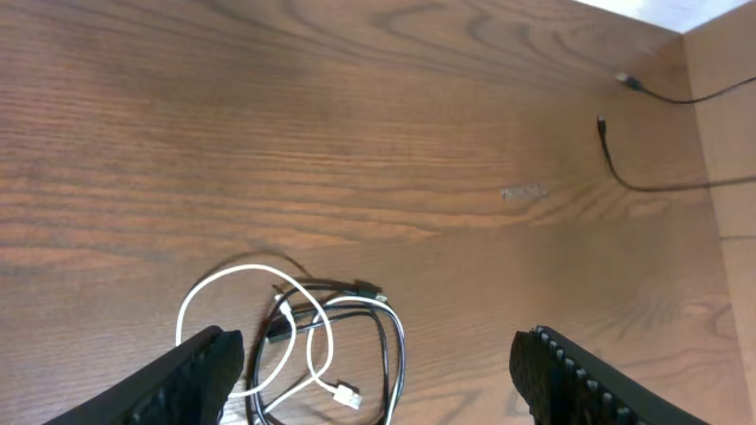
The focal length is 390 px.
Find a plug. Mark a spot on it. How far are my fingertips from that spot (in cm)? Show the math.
Where the fingertips would meet: at (377, 348), depth ≈ 9.5 cm
Plug: at (347, 396), depth ≈ 36.2 cm
Forward = object depth - fingertip depth = 36.2 - 9.5 = 26.7 cm
Right of the fingertips ≈ -3.0 cm
Down from the fingertips ≈ 14.0 cm
Distance = √(forward² + right² + down²) = √(26.7² + (-3.0)² + 14.0²) = 30.3 cm
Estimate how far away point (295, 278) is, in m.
0.35
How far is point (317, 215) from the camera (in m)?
0.37
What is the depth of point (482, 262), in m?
0.46
